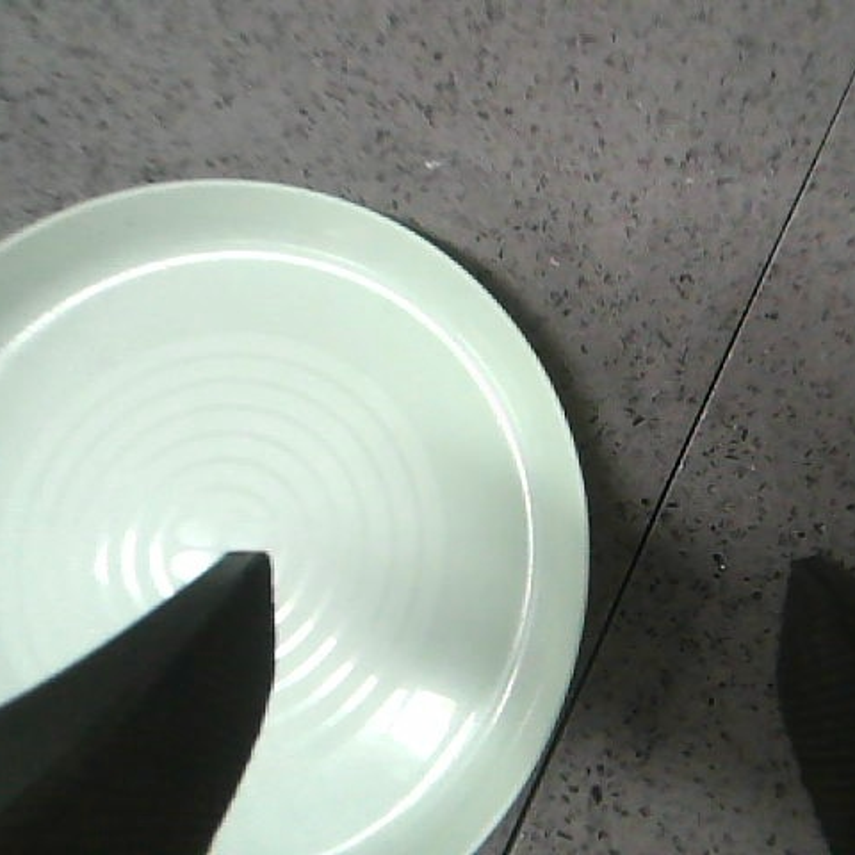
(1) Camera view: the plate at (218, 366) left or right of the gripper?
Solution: left
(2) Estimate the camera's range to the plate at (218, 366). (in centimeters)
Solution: 23.5
